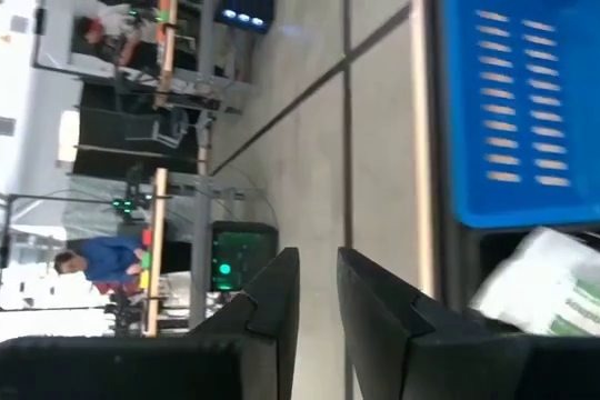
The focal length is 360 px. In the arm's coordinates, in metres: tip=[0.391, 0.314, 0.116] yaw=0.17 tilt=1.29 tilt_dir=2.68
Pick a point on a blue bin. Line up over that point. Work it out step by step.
Blue bin: pixel (542, 60)
Spot straight below the gripper: (480, 269)
Gap right in the image ≈ 0.012 m
Gap up in the image ≈ 0.089 m
Image right, in the arm's axes = (cos(yaw), sin(yaw)) = (cos(0.17), sin(0.17)) = (0.986, 0.169)
Image up, in the arm's axes = (-sin(yaw), cos(yaw)) = (-0.169, 0.986)
Move = gap right × image right + gap up × image up = 0.012 × (0.986, 0.169) + 0.089 × (-0.169, 0.986) = (-0.003, 0.090) m
Goal = tip + move = (0.391, 0.314) + (-0.003, 0.090) = (0.388, 0.404) m
Length of the move = √((-0.003)² + 0.090²) = 0.090 m
Lined up before the move (within 0.02 m)? 0.090 ≥ 0.02, so no
